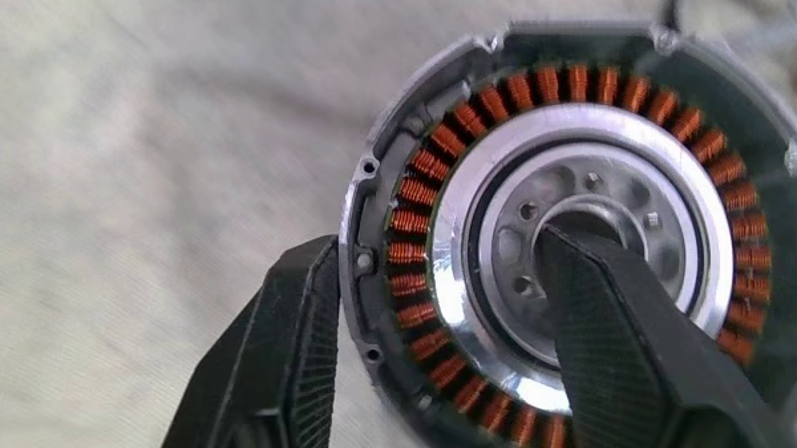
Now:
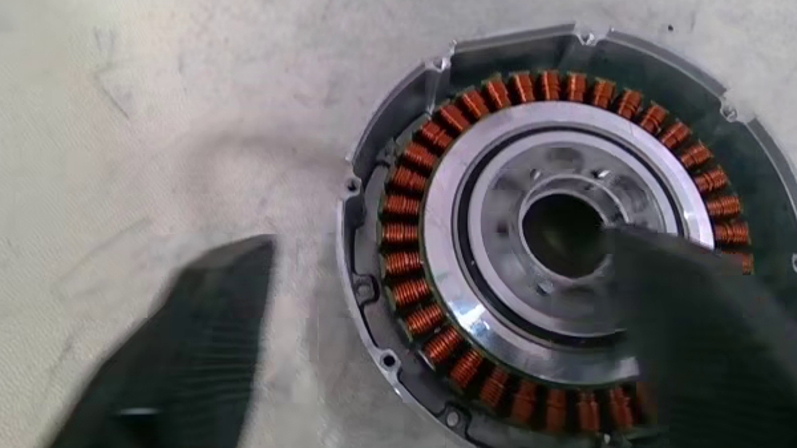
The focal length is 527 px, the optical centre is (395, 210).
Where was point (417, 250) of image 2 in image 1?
moved
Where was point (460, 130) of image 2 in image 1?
moved
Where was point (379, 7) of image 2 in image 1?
out of view
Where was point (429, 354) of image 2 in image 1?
moved
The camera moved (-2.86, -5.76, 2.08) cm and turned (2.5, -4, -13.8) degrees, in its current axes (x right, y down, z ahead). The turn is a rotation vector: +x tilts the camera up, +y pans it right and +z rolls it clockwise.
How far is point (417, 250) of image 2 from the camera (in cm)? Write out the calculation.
In image 1: it moved, so can't triangulate
Estimated depth ≈ 10.8 cm
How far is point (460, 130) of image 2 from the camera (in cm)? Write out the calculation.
In image 1: it moved, so can't triangulate
Estimated depth ≈ 11.5 cm
